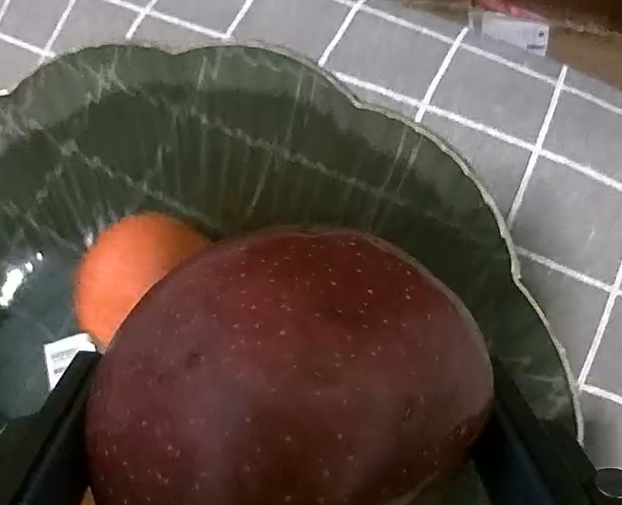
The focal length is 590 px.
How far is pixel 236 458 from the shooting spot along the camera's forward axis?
0.234 feet

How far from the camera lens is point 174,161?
0.677 feet

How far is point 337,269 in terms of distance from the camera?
0.291ft

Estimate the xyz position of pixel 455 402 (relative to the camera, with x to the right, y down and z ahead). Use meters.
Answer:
(0.022, 0.023, 0.086)

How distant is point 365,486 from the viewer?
0.074 metres

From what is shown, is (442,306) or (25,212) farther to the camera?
(25,212)

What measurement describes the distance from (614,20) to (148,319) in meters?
0.583

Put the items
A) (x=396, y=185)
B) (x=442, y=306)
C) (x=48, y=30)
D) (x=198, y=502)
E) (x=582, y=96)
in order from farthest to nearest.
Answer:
(x=48, y=30) → (x=582, y=96) → (x=396, y=185) → (x=442, y=306) → (x=198, y=502)

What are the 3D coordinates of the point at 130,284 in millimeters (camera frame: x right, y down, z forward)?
(-50, 9, 158)

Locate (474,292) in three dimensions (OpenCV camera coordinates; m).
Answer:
(0.039, 0.010, 0.137)

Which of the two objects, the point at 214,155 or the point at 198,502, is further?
the point at 214,155

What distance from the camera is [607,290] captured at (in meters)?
0.169

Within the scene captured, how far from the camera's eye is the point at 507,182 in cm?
18.3

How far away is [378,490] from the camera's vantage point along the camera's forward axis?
76 millimetres

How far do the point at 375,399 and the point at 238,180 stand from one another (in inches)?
5.31

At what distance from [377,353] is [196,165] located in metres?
0.141

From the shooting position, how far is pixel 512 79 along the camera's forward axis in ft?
0.629

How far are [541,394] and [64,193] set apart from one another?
173 millimetres

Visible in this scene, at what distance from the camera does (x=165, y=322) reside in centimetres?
8.6

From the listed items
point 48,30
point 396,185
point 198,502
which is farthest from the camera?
point 48,30

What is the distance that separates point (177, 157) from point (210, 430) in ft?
0.489

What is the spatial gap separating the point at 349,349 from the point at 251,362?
13 mm

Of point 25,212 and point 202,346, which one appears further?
point 25,212
